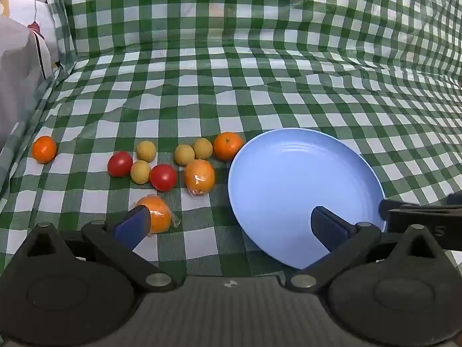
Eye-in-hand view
How much jaw opening does the red fruit at column 162, row 176 require? [m] Answer: 0.032m
Range to the small orange at column 44, row 147? [m] Answer: 0.262m
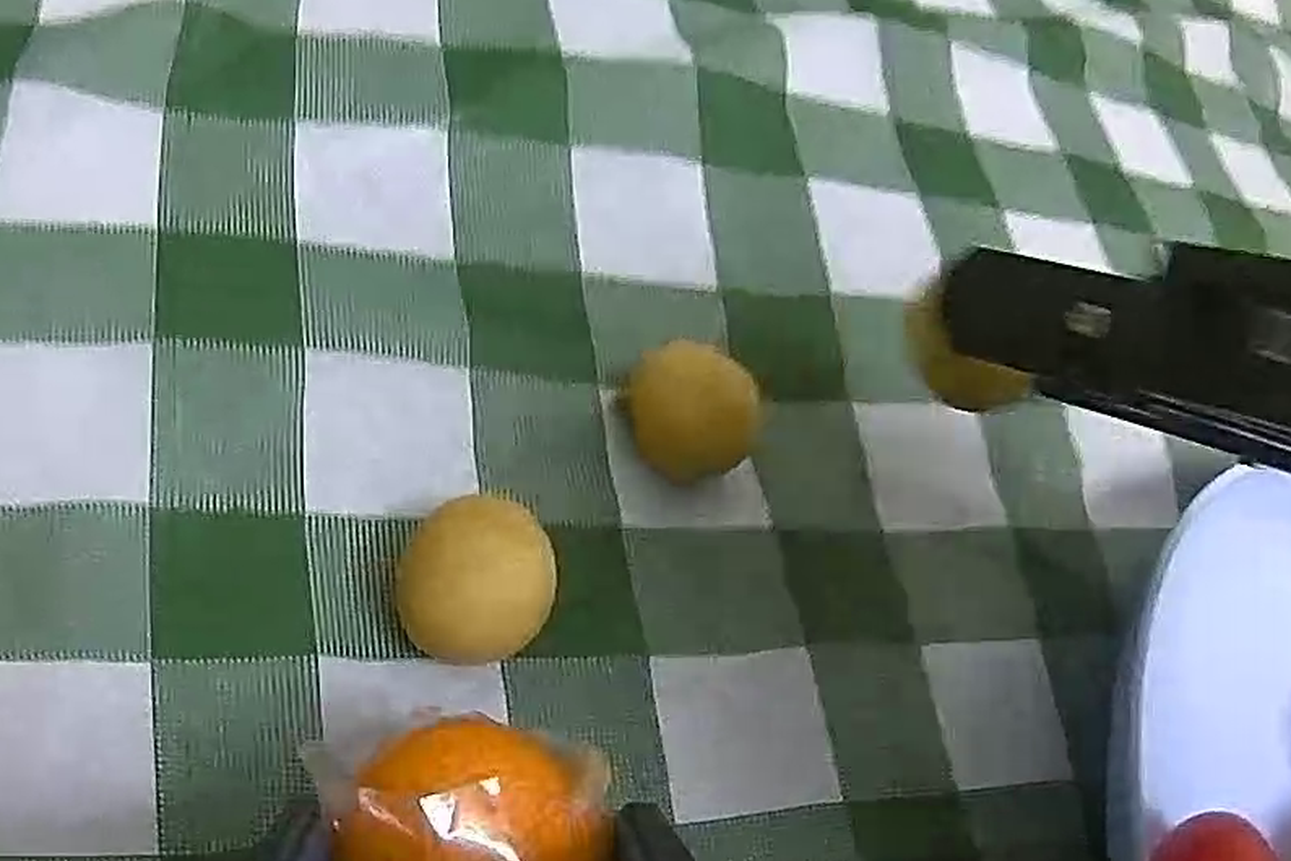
How much jaw opening does the yellow fruit at column 481, row 572 require? [m] Answer: 0.026m
Range to the round orange fruit at column 473, row 843? [m] Answer: 0.130m
